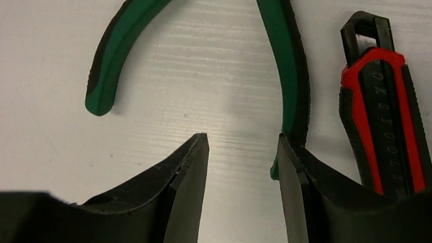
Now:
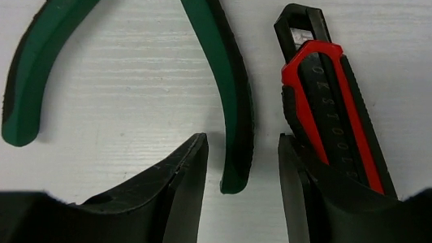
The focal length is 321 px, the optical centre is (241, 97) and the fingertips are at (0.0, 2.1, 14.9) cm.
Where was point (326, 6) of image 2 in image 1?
[392, 15]
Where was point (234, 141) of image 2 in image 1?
[290, 132]
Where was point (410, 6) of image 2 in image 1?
out of view
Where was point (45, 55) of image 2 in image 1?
[128, 39]
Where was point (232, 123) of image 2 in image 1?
[289, 116]
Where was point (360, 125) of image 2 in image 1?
[412, 132]
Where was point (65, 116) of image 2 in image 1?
[138, 93]
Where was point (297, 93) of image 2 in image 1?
[355, 95]
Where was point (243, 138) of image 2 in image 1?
[298, 131]
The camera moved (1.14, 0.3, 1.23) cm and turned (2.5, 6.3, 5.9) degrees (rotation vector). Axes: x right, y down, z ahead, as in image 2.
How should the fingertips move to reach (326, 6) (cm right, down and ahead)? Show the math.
Same point in image 1: (392, 15)
Lens distortion: small, but the point shifts too little to triangulate reliably
Estimated depth: about 13.6 cm
Right of the camera = (x - centre x) * depth / focal length = (326 - 241) * 13.6 / 321 = 3.6 cm
Down from the camera = (y - centre y) * depth / focal length = (6 - 97) * 13.6 / 321 = -3.9 cm
From the fingertips = (right, down, depth) - fingertips = (3.6, -3.9, 13.6) - (0.0, 2.1, 14.9) = (3.6, -6.0, -1.3) cm
Between the fingers? no
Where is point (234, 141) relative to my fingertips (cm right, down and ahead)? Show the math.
Same point in image 1: (290, 132)
Lens distortion: small
Without the rotation = (290, 132) rotated by (-2.5, -6.3, -5.9) degrees = (259, 142)
Parallax in x = 259 - 234 = 25 px
Pixels from centre = 259 - 241 = 18 px
Depth = (focal length * move right - pixels from centre * move ahead) / parallax = (321 * 1.14 - 18 * 1.23) / 25 = (365.94 - 22.14) / 25 = 343.8 / 25 = 13.8 cm
Right of the camera = (x - centre x) * depth / focal length = (234 - 241) * 13.8 / 321 = -0.3 cm
Down from the camera = (y - centre y) * depth / focal length = (141 - 97) * 13.8 / 321 = 1.9 cm
From the fingertips = (right, down, depth) - fingertips = (-0.3, 1.9, 13.8) - (0.0, 2.1, 14.9) = (-0.3, -0.2, -1.1) cm
Between the fingers? yes
